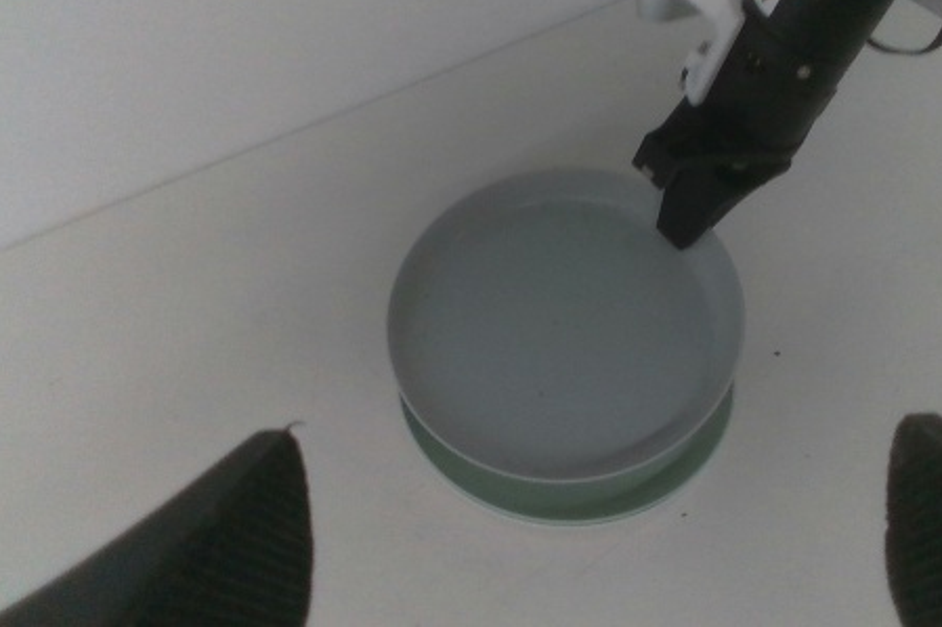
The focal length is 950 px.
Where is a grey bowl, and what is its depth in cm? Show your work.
Pixel: (567, 311)
Endpoints: (387, 340), (741, 340)
Span in the image = 741 − 387 = 354 px
Real span ≈ 18.4 cm
Depth = focal length × real span / span in the image = 950 × 18.4 / 354 = 49.4 cm
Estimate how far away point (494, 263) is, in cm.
53.6
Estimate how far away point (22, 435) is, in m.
0.526
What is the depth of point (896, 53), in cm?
78.4
